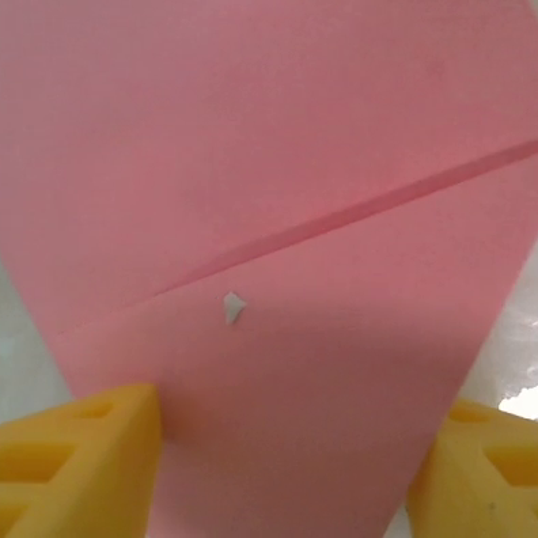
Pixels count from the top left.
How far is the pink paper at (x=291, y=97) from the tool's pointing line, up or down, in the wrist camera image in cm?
5.1 centimeters up
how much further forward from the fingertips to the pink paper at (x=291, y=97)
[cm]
1.7 centimeters
